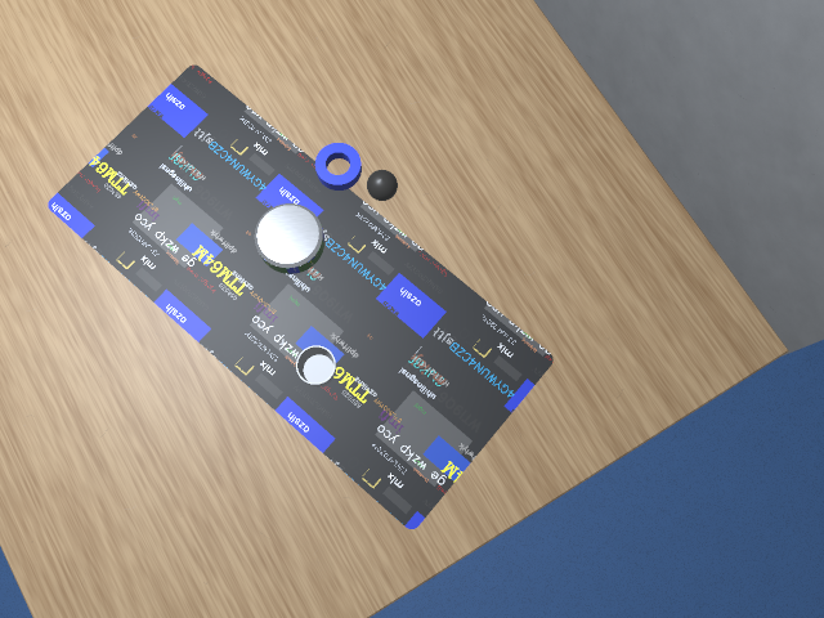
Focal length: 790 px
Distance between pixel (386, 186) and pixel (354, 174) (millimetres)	51
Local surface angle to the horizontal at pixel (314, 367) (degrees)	0
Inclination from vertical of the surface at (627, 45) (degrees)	0
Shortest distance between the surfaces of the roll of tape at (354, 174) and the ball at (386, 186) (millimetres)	15
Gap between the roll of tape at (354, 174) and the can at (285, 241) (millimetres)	46
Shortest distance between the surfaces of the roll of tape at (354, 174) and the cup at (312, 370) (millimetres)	215
